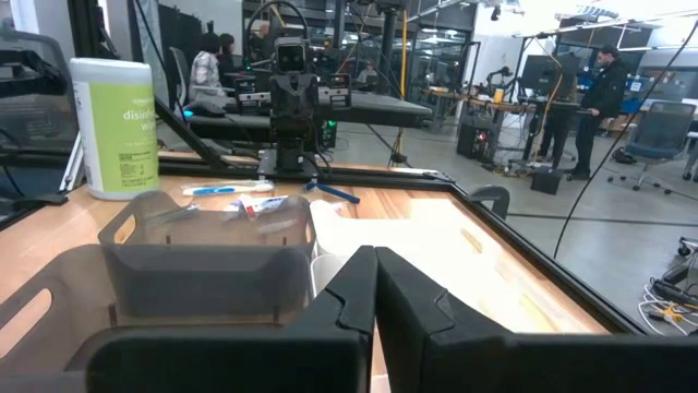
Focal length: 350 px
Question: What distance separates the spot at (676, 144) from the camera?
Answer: 376 centimeters

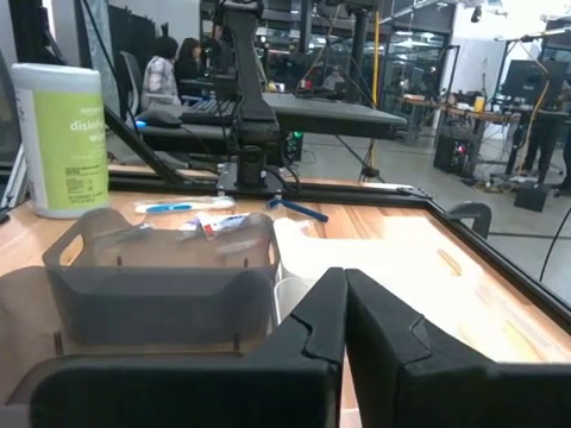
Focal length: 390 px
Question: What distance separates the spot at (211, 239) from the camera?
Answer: 47 centimeters

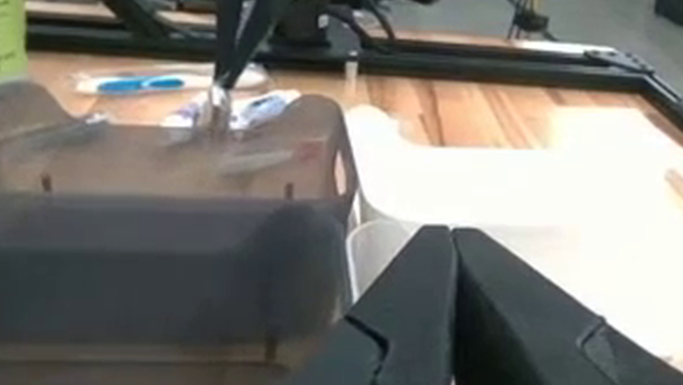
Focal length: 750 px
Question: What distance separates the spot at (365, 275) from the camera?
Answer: 34 centimeters

